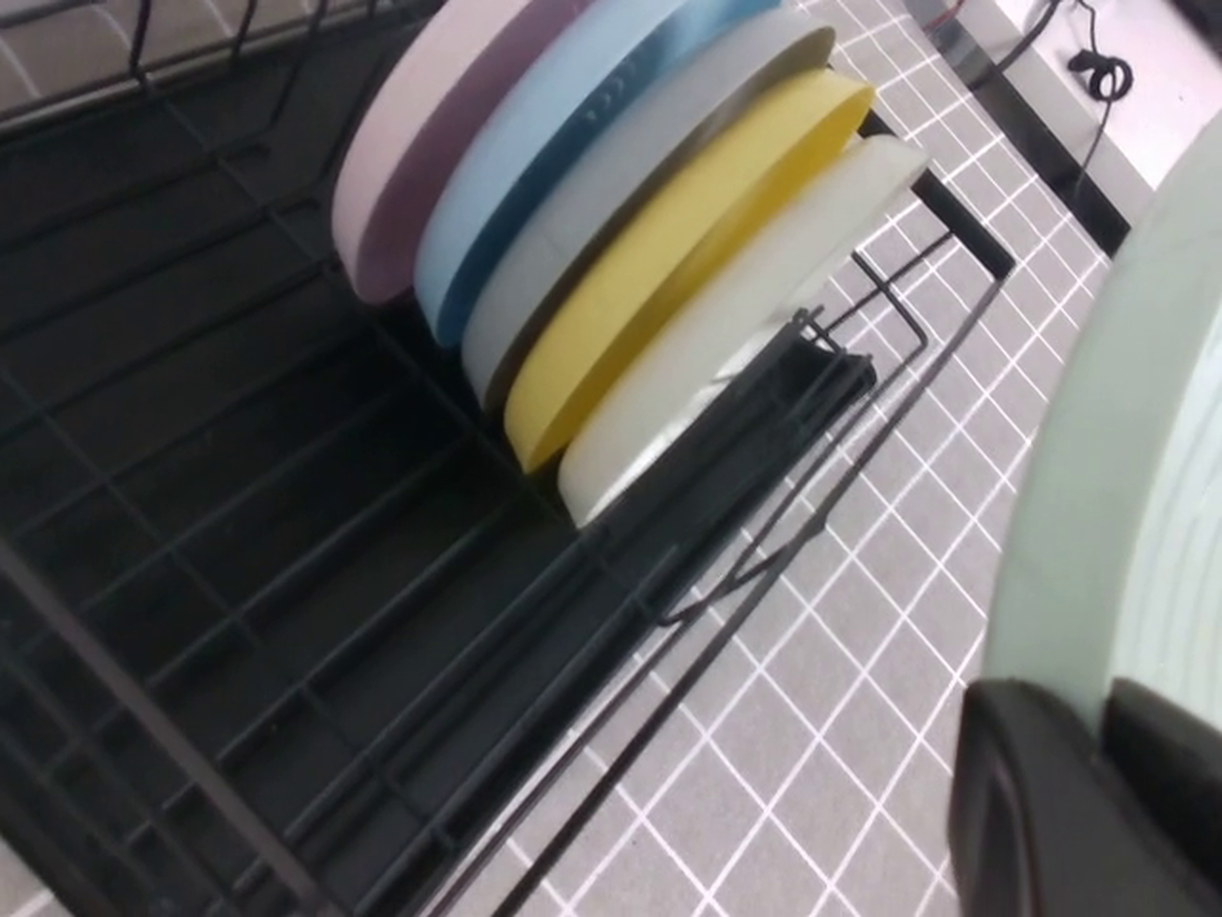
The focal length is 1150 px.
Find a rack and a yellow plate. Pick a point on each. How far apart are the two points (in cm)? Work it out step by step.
Rack: at (302, 635), depth ≈ 39.3 cm
Yellow plate: at (736, 186), depth ≈ 34.9 cm
Gap in the image plane ≈ 20.1 cm
Depth gap = 39.3 − 34.9 = 4.4 cm
Distance = √(gap in the image plane² + depth gap²) = √(20.1² + 4.4²) = 20.6 cm
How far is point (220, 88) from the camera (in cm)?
48.7
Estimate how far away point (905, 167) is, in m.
0.366
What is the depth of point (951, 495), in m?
0.625
